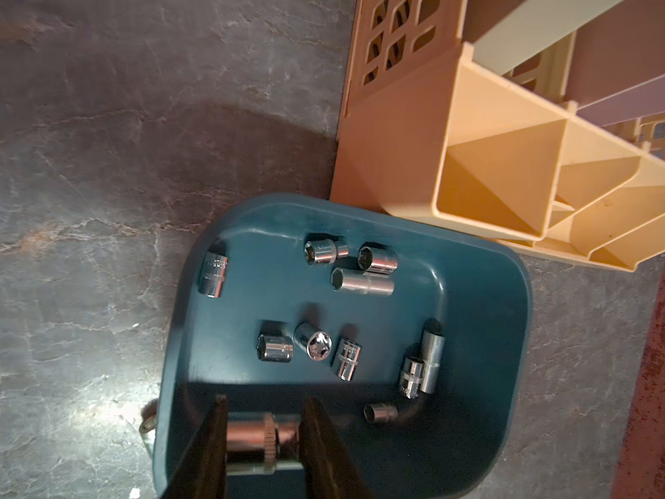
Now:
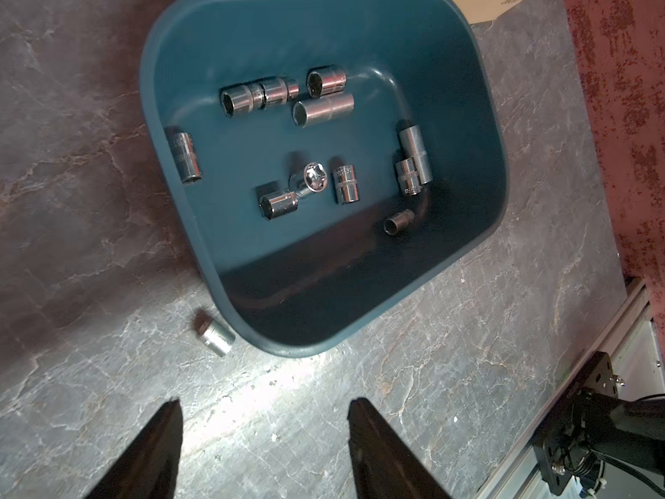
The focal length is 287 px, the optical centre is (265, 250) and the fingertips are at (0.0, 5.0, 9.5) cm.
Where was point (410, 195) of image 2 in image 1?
[404, 395]
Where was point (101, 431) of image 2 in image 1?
[18, 463]
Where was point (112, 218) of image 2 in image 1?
[128, 289]
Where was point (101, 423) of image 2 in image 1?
[21, 456]
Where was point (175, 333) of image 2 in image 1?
[125, 411]
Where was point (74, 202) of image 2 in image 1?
[105, 263]
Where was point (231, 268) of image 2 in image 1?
[197, 379]
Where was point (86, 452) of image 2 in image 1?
out of view
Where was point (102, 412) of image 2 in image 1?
[27, 447]
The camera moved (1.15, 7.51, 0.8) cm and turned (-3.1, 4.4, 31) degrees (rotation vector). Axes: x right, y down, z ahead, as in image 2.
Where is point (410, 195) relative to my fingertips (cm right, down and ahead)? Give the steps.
Same point in image 1: (404, 395)
Lens distortion: small, but non-square pixels can throw off triangulation
Estimated depth ≈ 25.7 cm
Right of the camera ≈ 13.0 cm
Down from the camera ≈ -4.6 cm
Offset = (right, down, depth) − fingertips = (13.0, -4.6, 25.7) − (0.0, 5.0, 9.5) = (13.0, -9.6, 16.2) cm
Between the fingers? no
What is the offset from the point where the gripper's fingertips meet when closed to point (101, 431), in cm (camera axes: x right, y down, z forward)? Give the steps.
Same point in image 1: (18, 463)
Lens distortion: small
Corrected for the turn = (18, 463) rotated by (3.1, -4.4, -31) degrees = (138, 551)
Parallax in y = 551 − 431 = 120 px
Pixels from centre = 551 − 250 = 301 px
Depth = (focal length × move down − pixels from centre × move ahead) ÷ parallax = (287 × 7.51 − 301 × 0.8) ÷ 120 = (2155.37 − 240.8) ÷ 120 = 1914.57 ÷ 120 = 16.0 cm
Right of the camera ≈ -9.2 cm
Down from the camera ≈ 9.4 cm
Offset = (right, down, depth) − fingertips = (-9.2, 9.4, 16.0) − (0.0, 5.0, 9.5) = (-9.2, 4.4, 6.5) cm
Between the fingers? no
